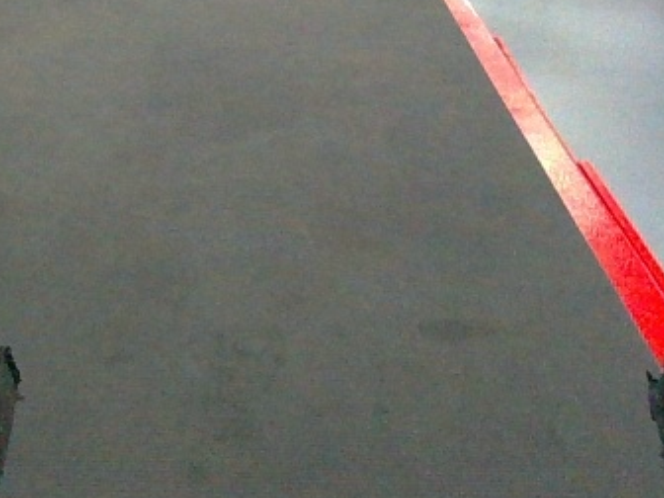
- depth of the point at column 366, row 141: 24.7 in.
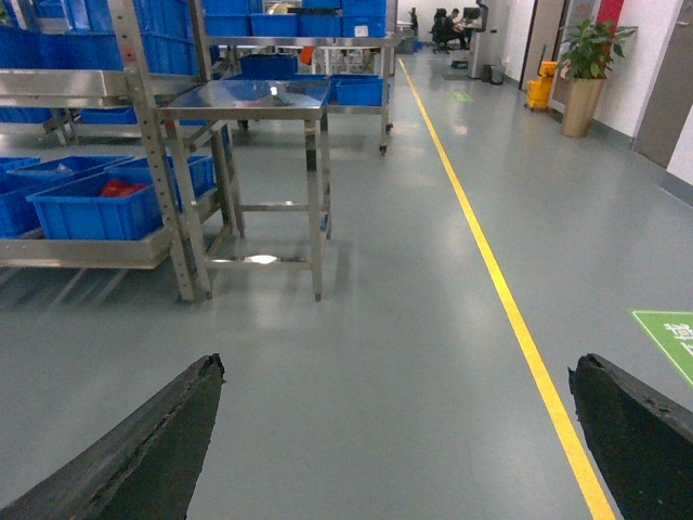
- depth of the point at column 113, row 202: 56.9 in.
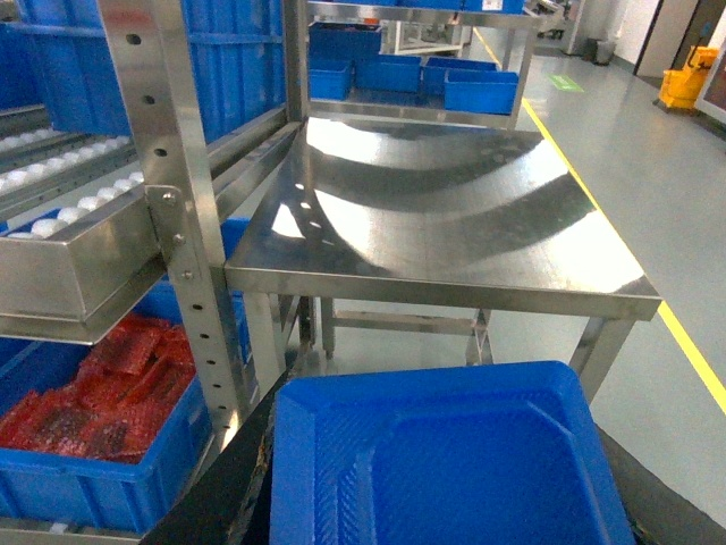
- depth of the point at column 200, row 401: 31.0 in.
